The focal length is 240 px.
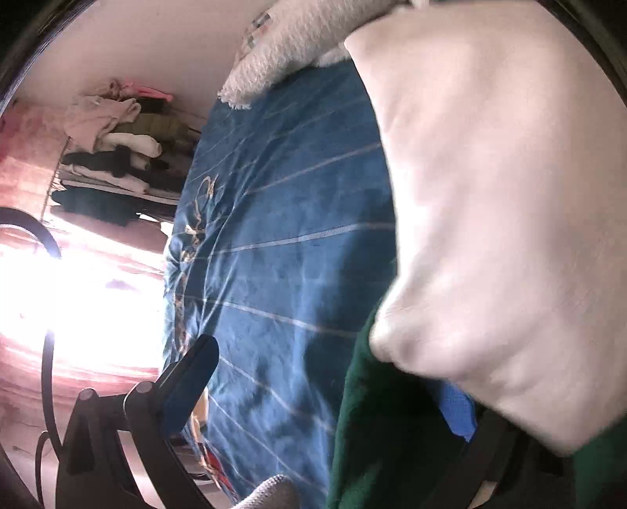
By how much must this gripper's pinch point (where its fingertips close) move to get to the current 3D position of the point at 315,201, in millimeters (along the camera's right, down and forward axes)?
(0, -90, 88)

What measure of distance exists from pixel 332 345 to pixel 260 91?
0.428 m

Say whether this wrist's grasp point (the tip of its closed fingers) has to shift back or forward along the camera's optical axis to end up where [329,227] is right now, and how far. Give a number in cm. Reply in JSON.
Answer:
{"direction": "forward", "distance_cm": 6.6}

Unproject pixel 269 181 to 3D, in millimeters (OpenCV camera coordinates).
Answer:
(-58, -100, 288)

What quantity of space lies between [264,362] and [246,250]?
0.138 meters

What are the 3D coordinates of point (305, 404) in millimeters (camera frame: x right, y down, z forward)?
(-9, 115, 170)

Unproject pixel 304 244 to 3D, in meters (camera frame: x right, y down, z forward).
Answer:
(-0.010, -0.015, 0.215)

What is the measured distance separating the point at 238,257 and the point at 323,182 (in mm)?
153

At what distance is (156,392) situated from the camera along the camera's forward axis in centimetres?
6.0

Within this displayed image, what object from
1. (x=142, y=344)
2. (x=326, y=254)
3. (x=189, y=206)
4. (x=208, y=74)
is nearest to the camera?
(x=326, y=254)

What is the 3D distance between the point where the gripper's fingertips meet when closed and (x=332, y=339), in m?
0.044

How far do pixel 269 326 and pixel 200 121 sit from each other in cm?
182.3

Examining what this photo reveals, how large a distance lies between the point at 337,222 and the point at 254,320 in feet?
0.453

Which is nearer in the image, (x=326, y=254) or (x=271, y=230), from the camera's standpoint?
(x=326, y=254)

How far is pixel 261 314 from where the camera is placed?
24.0 cm

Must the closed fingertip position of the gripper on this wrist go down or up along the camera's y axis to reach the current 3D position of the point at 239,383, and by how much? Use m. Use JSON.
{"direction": "down", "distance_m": 0.108}

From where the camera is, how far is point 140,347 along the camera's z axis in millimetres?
1473

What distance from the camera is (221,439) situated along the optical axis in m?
0.251

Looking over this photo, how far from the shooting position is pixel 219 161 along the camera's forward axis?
1.477ft

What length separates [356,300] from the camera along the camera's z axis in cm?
16.0

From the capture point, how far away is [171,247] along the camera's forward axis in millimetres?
577

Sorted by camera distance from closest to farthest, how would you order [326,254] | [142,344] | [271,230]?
[326,254] → [271,230] → [142,344]

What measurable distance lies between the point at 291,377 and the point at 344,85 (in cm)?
31.3

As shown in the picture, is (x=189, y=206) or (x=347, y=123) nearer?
(x=347, y=123)

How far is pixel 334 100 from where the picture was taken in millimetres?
235

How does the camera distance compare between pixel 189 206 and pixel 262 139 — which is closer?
pixel 262 139

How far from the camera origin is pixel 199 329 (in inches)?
13.98
